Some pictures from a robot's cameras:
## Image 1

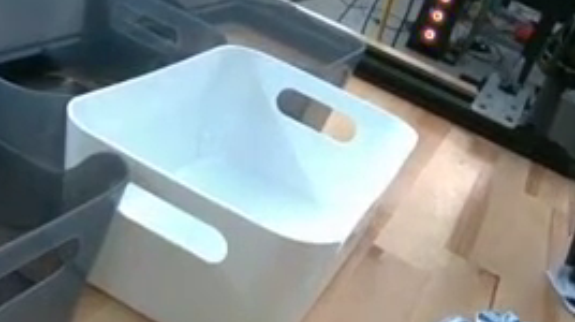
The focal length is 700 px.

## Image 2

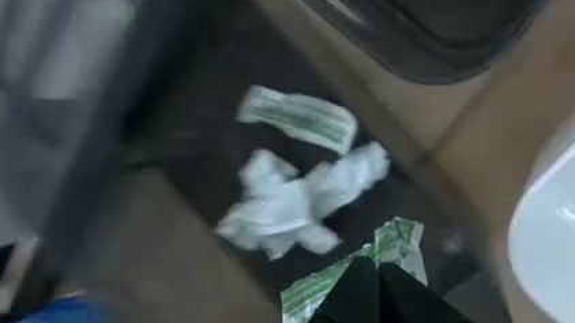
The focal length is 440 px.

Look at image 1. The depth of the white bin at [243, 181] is 47.9 cm.
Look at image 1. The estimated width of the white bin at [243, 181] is 14.1 cm.
